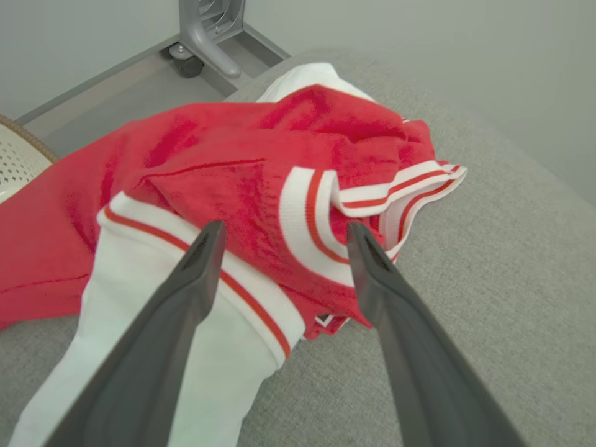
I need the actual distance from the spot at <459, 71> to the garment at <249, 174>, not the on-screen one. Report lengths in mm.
approx 576 mm
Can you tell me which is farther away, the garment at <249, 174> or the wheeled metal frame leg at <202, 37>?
It's the wheeled metal frame leg.
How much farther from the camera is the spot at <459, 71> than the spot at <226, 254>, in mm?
406 mm more distance.
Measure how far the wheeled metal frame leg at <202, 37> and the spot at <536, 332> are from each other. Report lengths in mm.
The distance is about 746 mm.
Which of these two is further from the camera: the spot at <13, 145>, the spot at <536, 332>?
The spot at <13, 145>.
